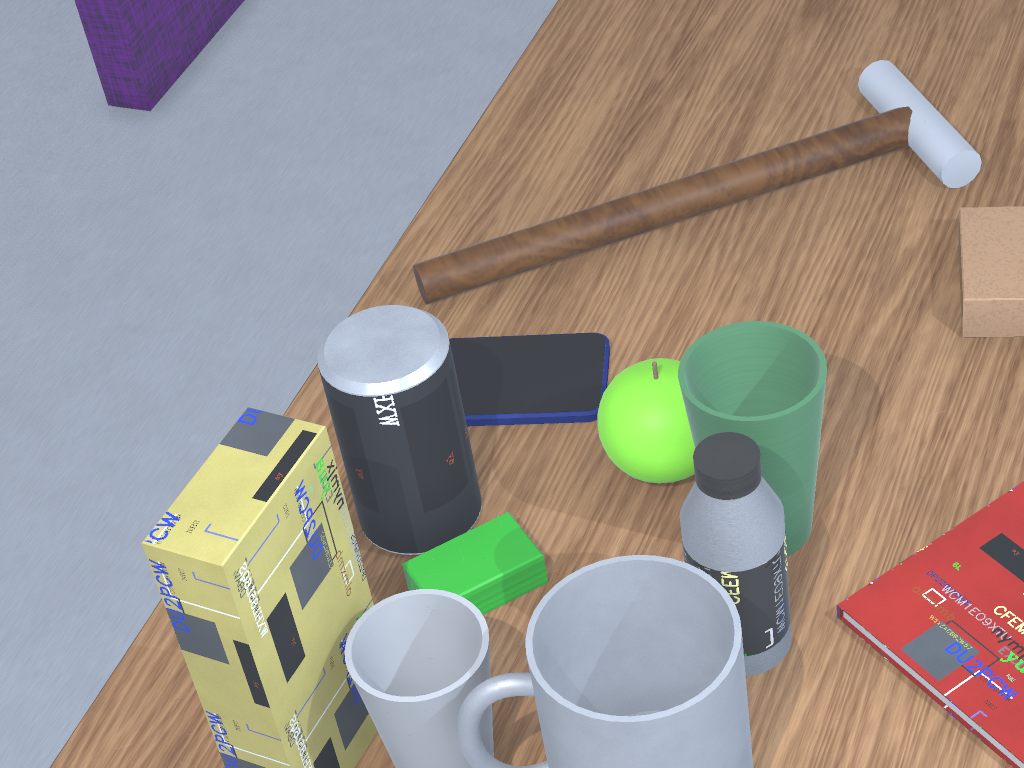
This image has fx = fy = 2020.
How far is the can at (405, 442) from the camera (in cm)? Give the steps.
Actual span ≈ 13.0 cm
Edges: (372, 307), (432, 548)
Span in the image = √((432 − 372)² + (548 − 307)²) = 248 px
Distance from the camera = focal length × actual span / span in the image = 2020 × 13.0 / 248 = 105.9 cm
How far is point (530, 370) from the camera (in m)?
1.139
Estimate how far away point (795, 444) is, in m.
0.961
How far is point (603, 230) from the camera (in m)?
1.207
